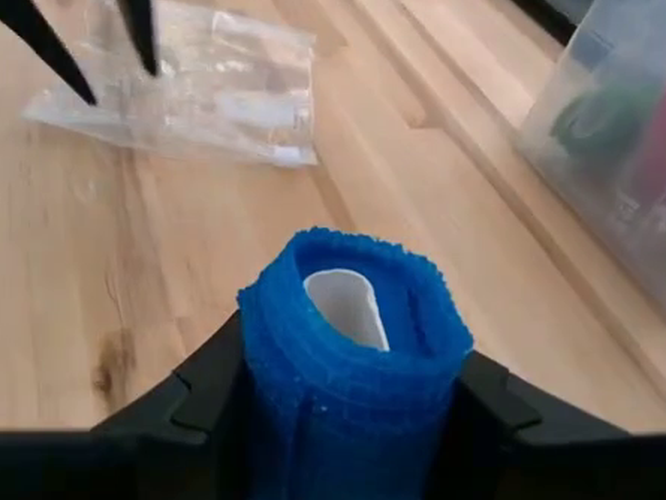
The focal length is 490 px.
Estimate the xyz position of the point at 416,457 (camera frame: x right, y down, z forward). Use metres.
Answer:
(0.013, 0.032, 0.076)

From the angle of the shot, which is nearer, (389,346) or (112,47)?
(389,346)

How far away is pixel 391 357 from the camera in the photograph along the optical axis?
7.2 centimetres

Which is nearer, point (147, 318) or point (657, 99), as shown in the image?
point (147, 318)

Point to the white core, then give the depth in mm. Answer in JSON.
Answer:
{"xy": [344, 306], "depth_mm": 93}

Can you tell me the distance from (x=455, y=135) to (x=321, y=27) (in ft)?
0.485

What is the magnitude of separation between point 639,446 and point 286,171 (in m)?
0.254

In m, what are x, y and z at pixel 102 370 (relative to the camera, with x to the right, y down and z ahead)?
(-0.092, 0.048, 0.185)

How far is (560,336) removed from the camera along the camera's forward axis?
0.263m

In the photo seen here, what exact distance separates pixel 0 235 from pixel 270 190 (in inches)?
5.35

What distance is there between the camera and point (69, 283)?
20.3cm

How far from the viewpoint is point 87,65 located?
0.976 ft

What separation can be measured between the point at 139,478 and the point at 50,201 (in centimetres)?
23.3

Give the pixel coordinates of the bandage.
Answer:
[353, 340]

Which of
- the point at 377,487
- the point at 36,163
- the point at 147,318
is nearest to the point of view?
the point at 377,487

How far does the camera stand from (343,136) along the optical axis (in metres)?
0.318

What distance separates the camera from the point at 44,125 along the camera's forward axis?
0.256m

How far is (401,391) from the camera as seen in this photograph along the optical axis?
7.0 cm

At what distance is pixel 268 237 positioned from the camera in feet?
0.820
